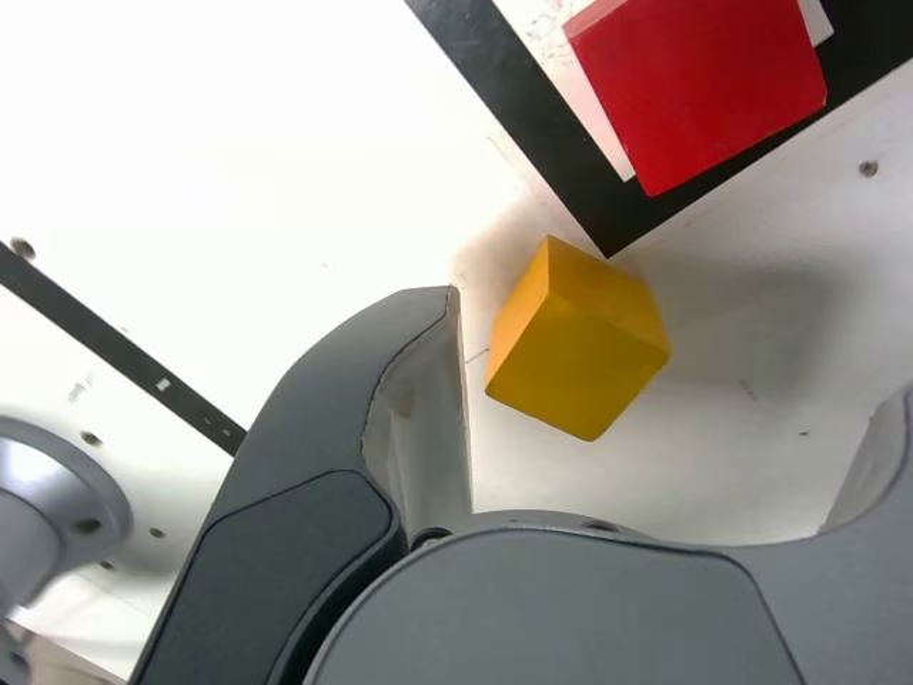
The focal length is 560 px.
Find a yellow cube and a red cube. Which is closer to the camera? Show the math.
Yellow cube: at (578, 341), depth ≈ 15.5 cm
Red cube: at (695, 79), depth ≈ 11.6 cm
Depths: 11.6 < 15.5
Closer to the camera: red cube
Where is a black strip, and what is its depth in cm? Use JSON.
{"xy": [20, 277], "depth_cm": 21.8}
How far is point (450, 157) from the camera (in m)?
0.172
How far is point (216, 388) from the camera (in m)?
0.238
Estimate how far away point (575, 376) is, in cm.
16.1
